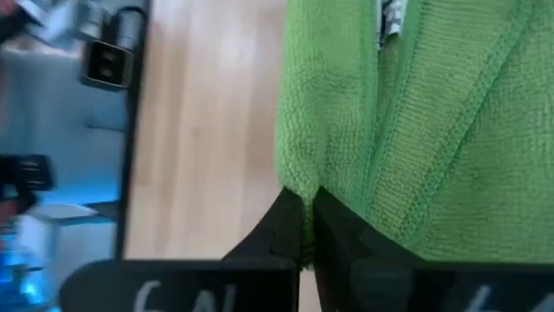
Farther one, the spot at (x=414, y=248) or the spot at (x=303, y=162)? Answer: The farther one is the spot at (x=414, y=248).
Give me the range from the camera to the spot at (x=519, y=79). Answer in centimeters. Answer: About 10.7 centimetres.
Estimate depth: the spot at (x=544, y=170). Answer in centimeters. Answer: 9.9 centimetres or so.
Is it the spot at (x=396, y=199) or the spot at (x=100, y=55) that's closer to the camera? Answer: Should be the spot at (x=396, y=199).
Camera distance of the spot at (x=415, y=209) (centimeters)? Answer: That's 11.8 centimetres.
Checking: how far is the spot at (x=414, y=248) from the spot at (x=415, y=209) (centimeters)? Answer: Approximately 1.6 centimetres.
